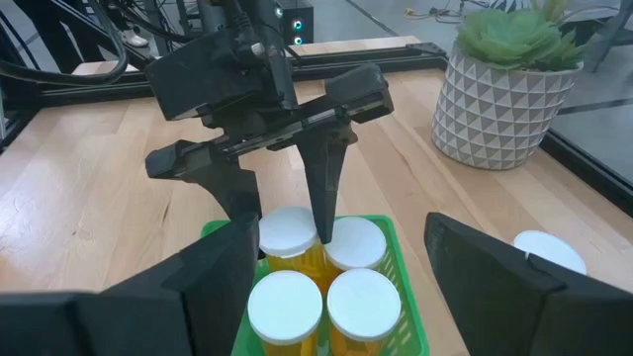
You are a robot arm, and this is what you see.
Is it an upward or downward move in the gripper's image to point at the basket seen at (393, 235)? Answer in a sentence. Move down in the image.
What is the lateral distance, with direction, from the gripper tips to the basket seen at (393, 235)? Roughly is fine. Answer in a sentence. My estimate is 51 mm to the right.
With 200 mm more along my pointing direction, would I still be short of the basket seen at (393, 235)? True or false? false
